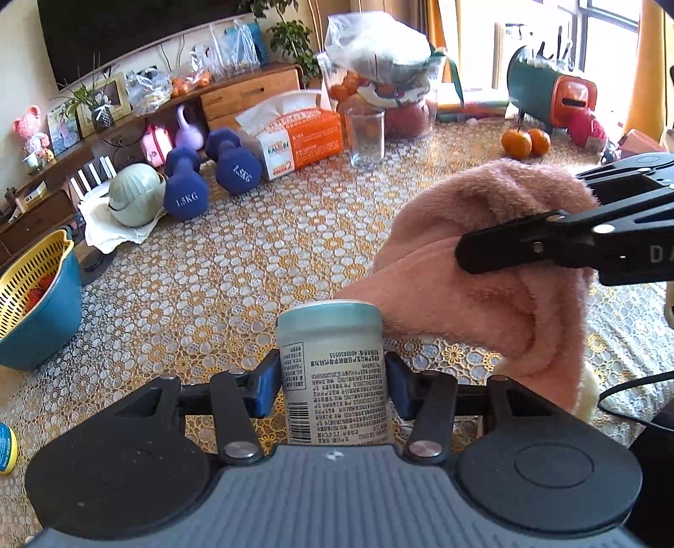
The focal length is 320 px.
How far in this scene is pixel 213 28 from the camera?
1.13 meters

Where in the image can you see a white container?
(334, 371)

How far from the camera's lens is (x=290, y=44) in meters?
1.30

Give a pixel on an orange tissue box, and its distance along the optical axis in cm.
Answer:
[295, 139], 39.0 cm

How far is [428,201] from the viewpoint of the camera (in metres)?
0.14

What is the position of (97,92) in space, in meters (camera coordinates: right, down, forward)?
(-1.230, -0.984, 1.072)

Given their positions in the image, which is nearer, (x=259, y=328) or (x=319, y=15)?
(x=259, y=328)

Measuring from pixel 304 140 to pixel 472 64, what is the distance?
4.896 ft

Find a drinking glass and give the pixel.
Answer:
(367,135)

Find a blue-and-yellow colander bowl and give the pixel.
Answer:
[33, 311]

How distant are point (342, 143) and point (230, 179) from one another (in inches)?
6.96

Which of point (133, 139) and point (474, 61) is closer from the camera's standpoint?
point (474, 61)

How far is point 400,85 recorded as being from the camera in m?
0.41

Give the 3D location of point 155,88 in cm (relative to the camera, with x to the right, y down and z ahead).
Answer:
(-79.8, -86.3, 105.6)

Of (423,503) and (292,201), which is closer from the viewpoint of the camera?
(423,503)

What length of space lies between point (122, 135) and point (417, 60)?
1.69 m

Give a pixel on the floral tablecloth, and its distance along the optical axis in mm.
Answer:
(252, 261), 306 mm

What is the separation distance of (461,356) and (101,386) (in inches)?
12.13

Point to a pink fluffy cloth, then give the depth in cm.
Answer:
(484, 303), 13.6 cm

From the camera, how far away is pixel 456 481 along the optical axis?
0.05 m

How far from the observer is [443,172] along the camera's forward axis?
15.27 inches

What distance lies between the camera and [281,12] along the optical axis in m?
1.18

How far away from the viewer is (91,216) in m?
0.33
